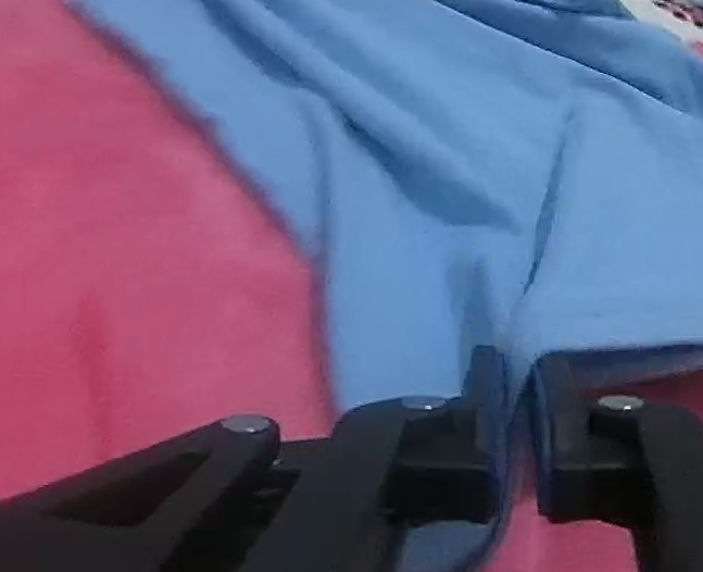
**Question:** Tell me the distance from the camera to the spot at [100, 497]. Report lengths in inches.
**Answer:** About 3.3 inches.

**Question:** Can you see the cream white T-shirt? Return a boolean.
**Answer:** False

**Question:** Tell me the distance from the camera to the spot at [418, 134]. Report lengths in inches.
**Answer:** About 10.7 inches.

